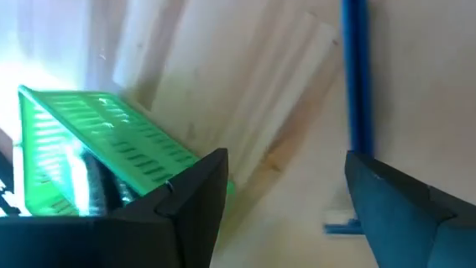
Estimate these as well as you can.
The green tray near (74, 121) sits 6.4in from the camera.
To grasp the green tray, the jaws have to slide left.
